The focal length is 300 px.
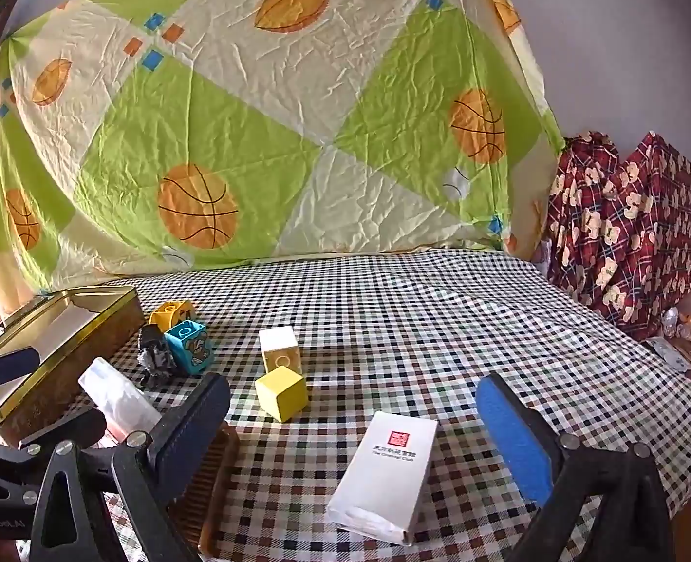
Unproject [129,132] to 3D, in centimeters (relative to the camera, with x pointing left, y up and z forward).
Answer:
(39.9, 27.6, 39.5)

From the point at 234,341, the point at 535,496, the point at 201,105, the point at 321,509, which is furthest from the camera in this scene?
the point at 201,105

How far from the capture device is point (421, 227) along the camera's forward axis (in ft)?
1.82

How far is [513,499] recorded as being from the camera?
119mm

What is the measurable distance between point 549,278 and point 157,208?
84.3 cm

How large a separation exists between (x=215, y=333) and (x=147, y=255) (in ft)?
1.06

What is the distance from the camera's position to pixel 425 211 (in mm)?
545

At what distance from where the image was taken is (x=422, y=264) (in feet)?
1.66

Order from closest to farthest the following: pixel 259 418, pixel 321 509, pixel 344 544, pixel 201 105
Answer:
pixel 344 544 < pixel 321 509 < pixel 259 418 < pixel 201 105

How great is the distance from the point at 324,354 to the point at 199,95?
47.8 centimetres

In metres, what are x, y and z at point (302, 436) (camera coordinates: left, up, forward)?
(0.031, -0.108, 0.188)

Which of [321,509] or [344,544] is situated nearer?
[344,544]

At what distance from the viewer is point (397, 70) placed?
44.6 cm

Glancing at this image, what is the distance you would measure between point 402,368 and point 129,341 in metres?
0.33

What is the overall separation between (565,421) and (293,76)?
59.3 cm

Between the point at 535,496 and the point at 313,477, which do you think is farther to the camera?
the point at 313,477

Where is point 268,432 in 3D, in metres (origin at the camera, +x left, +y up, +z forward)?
(0.056, -0.108, 0.191)

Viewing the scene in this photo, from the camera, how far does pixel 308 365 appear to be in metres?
0.27

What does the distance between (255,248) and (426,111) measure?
1.332 ft

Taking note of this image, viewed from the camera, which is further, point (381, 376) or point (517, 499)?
point (381, 376)

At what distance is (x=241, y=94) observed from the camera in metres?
0.42

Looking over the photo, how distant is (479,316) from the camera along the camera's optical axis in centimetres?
33.8

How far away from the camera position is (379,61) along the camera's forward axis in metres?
0.44
